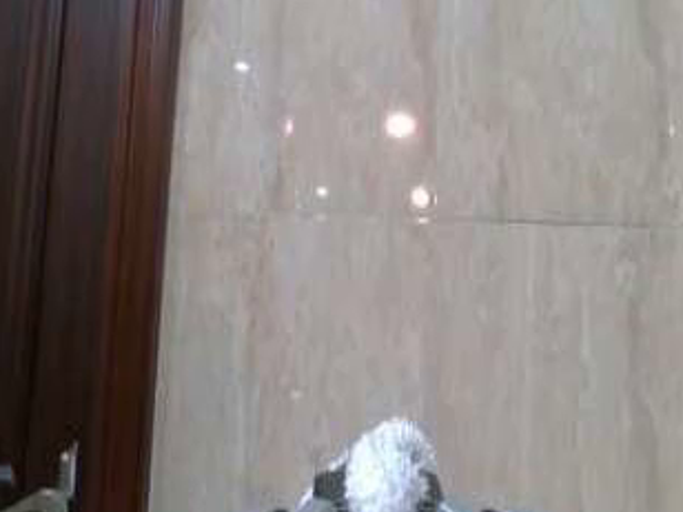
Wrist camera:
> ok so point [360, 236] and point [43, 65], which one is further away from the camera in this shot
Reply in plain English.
Point [43, 65] is further.
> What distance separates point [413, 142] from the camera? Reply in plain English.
About 25.7 in from the camera.
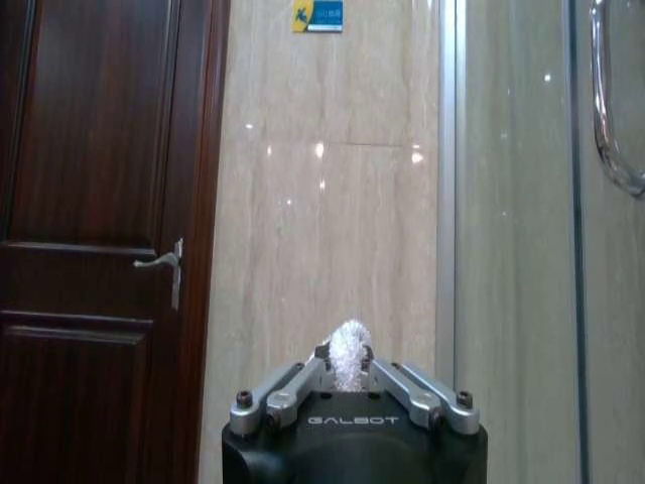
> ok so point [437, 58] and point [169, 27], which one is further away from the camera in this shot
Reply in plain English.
Point [169, 27] is further.
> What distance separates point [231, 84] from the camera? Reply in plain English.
About 31.1 in from the camera.
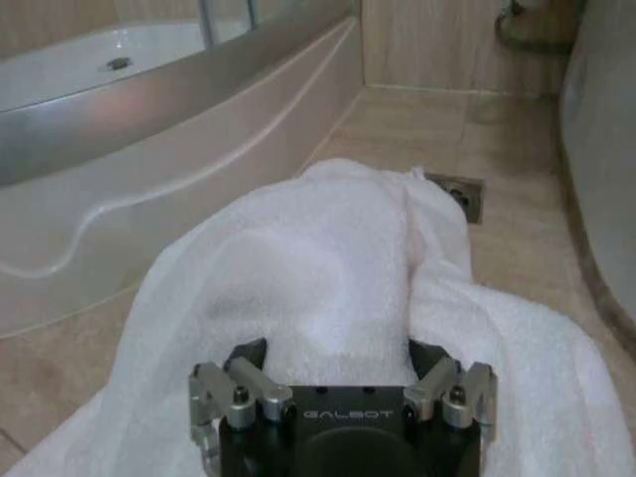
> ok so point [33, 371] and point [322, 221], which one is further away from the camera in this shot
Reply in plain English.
Point [33, 371] is further.
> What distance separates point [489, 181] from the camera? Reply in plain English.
About 21.5 in from the camera.
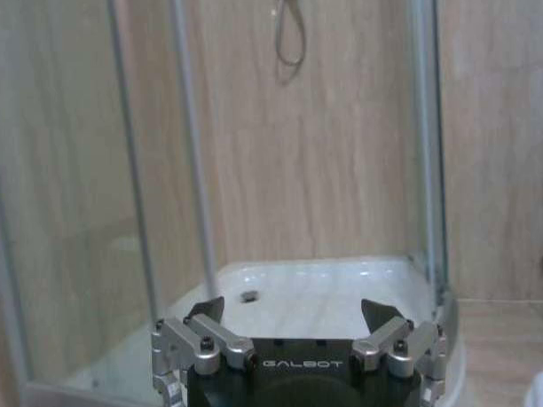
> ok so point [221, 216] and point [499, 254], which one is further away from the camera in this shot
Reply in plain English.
Point [221, 216] is further.
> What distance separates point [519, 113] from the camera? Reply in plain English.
About 36.7 in from the camera.
